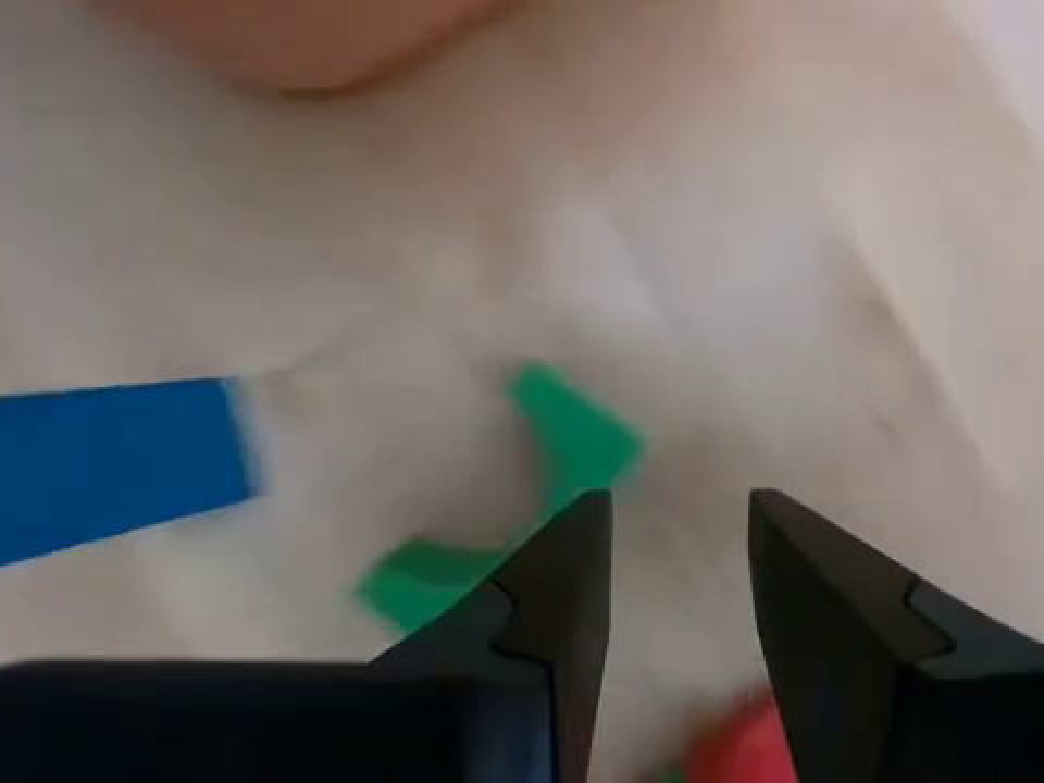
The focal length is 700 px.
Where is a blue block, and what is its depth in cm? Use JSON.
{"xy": [59, 468], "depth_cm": 12.7}
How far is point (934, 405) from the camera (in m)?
0.163
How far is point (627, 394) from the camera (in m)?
0.165
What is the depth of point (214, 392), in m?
0.159
